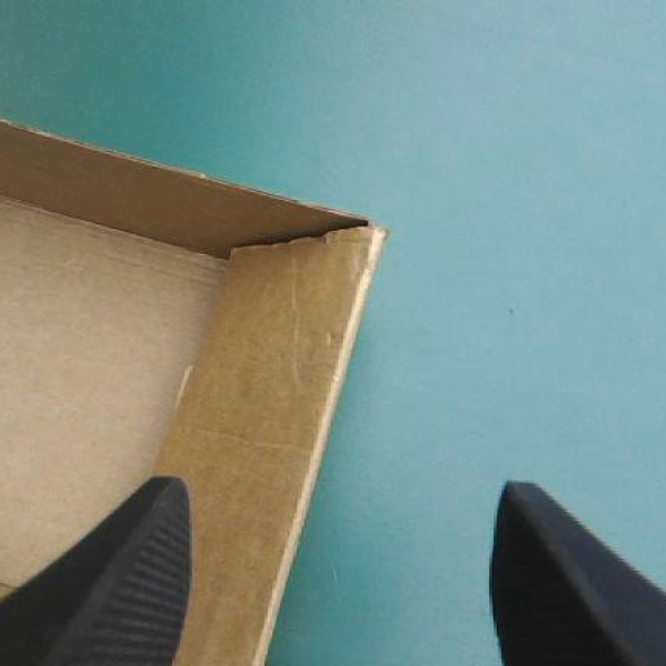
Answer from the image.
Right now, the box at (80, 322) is 28.9 centimetres from the gripper tips.
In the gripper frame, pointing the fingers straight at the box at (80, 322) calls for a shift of 12.8 centimetres to the left and 5.6 centimetres down.
